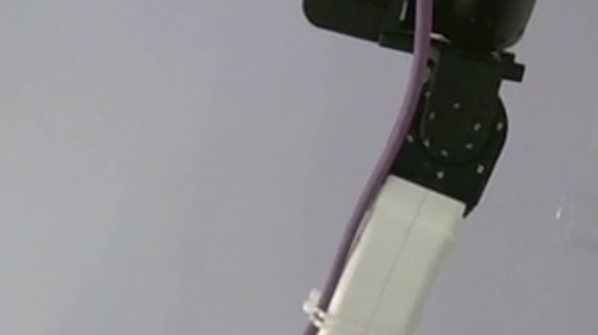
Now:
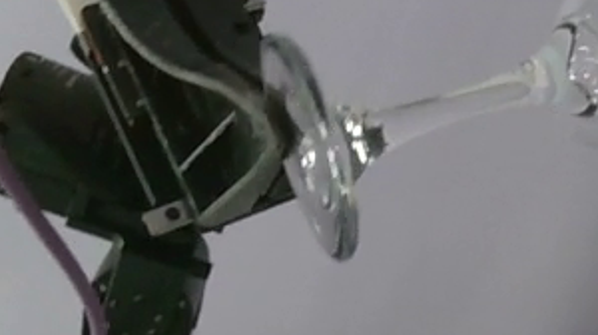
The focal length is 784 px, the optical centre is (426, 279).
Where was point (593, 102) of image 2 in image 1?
moved
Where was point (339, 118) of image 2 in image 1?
moved
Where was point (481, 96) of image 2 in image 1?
moved
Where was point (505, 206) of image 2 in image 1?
[552, 325]
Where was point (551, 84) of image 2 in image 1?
moved
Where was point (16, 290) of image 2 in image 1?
out of view
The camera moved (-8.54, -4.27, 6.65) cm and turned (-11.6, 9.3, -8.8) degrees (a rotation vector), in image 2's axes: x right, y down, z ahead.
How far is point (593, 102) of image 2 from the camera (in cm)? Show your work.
Same point in image 1: it moved, so can't triangulate
Depth by eye: about 24.7 cm
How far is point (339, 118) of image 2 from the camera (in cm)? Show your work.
Same point in image 1: it moved, so can't triangulate
Depth by eye: about 22.9 cm
